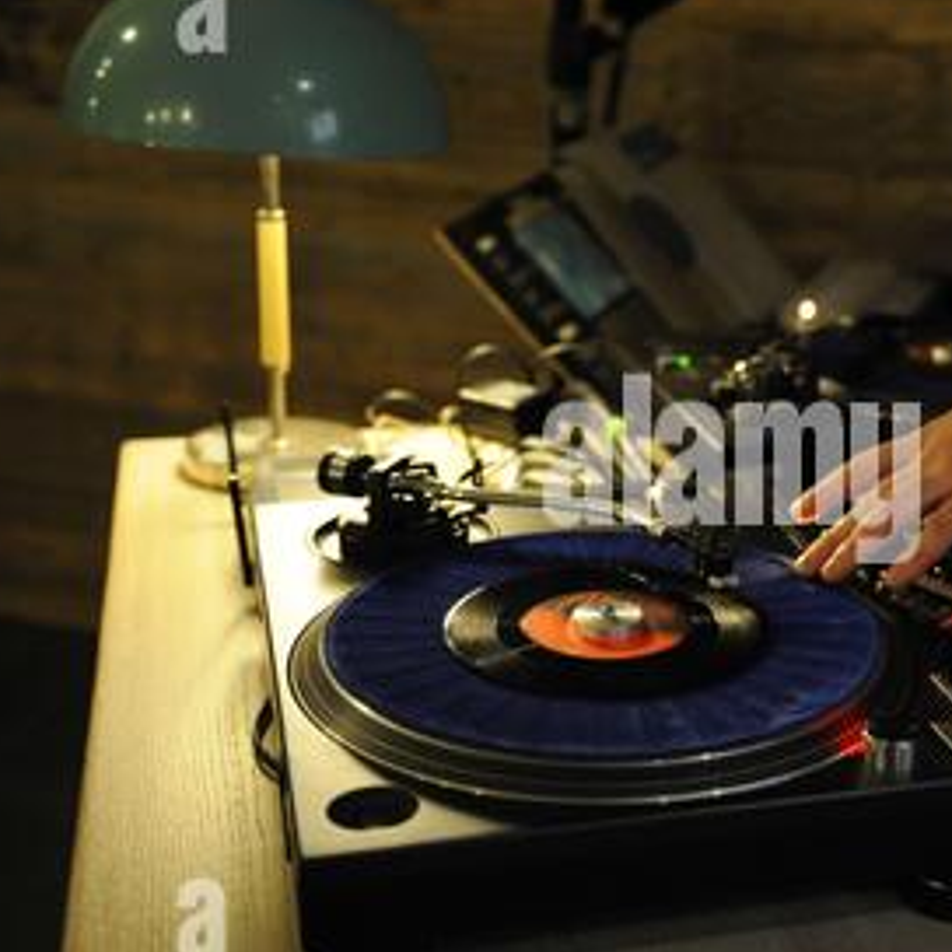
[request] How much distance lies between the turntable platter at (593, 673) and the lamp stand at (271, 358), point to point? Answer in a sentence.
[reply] I'd say 0.73 m.
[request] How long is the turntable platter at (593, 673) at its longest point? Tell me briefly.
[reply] Looks like 0.31 m.
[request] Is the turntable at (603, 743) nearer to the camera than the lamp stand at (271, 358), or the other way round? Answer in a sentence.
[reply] It looks like the turntable is nearer.
